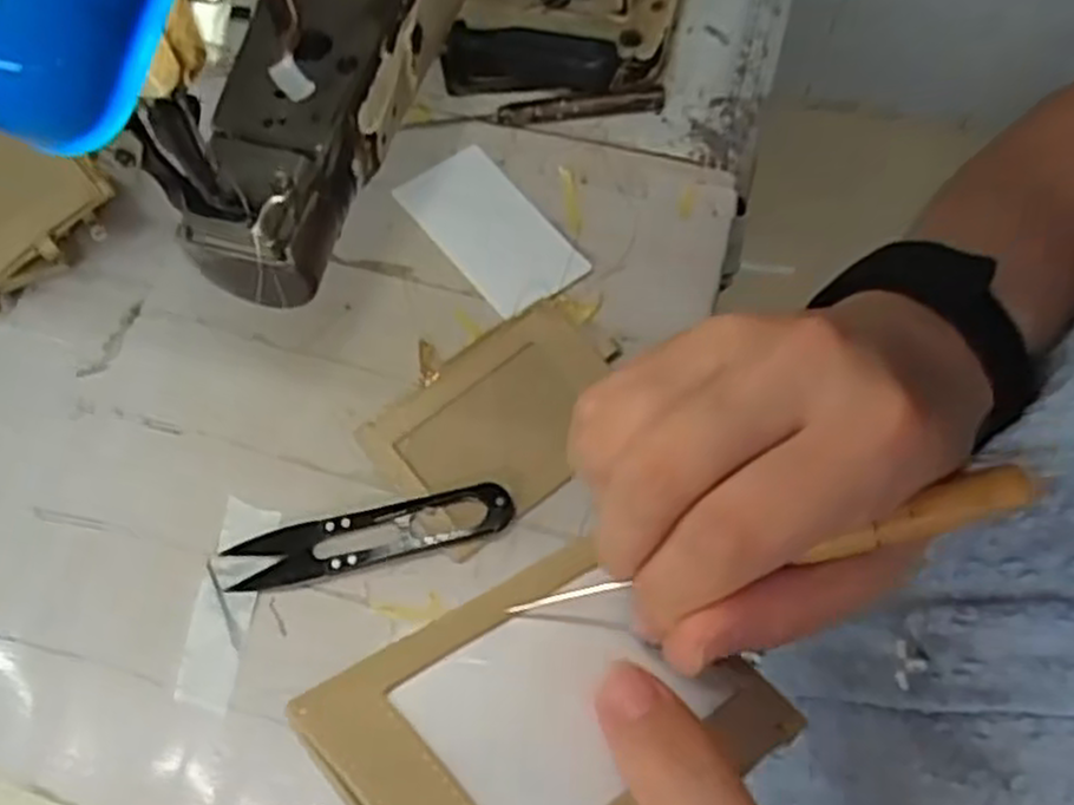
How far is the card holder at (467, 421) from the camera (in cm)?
39.9
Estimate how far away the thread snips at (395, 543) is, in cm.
37.8
